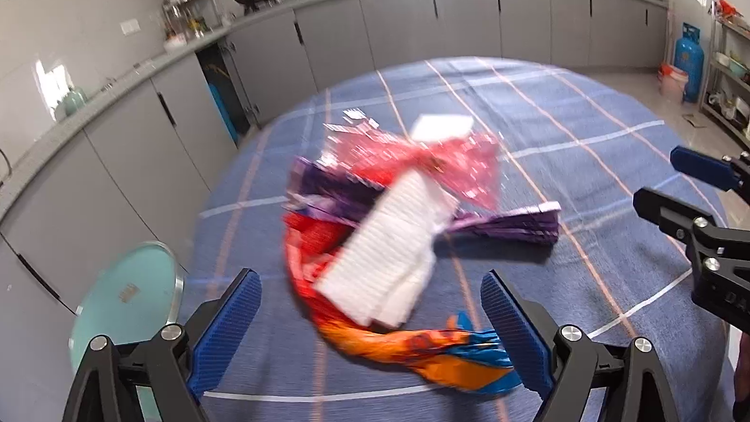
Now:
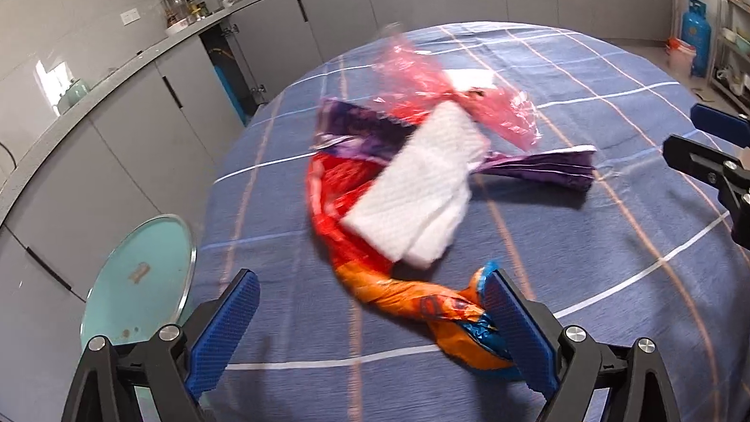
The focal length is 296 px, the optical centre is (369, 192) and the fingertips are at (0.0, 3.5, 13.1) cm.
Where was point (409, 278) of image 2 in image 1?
[378, 332]
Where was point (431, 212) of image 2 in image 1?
[397, 278]
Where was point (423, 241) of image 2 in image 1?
[388, 307]
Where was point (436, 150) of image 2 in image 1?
[402, 216]
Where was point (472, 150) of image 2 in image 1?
[437, 215]
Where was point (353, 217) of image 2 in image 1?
[323, 285]
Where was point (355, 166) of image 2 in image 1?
[326, 227]
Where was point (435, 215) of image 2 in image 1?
[400, 281]
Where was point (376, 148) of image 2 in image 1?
[346, 209]
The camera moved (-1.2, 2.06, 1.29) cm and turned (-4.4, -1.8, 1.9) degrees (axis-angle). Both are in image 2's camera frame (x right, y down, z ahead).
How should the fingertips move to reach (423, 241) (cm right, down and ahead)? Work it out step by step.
In image 1: (388, 307)
Lens distortion: too large to triangulate
Estimated depth ~ 13.6 cm
Right of the camera = (x - centre x) * depth / focal length = (423 - 369) * 13.6 / 296 = 2.5 cm
Down from the camera = (y - centre y) * depth / focal length = (241 - 192) * 13.6 / 296 = 2.3 cm
Offset = (right, down, depth) - fingertips = (2.5, 2.3, 13.6) - (0.0, 3.5, 13.1) = (2.5, -1.2, 0.5) cm
Between the fingers? maybe
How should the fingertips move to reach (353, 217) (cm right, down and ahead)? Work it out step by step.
In image 1: (323, 285)
Lens distortion: too large to triangulate
Estimated depth ~ 14.7 cm
Right of the camera = (x - centre x) * depth / focal length = (353 - 369) * 14.7 / 296 = -0.8 cm
Down from the camera = (y - centre y) * depth / focal length = (217 - 192) * 14.7 / 296 = 1.2 cm
Offset = (right, down, depth) - fingertips = (-0.8, 1.2, 14.7) - (0.0, 3.5, 13.1) = (-0.8, -2.3, 1.6) cm
Between the fingers? no
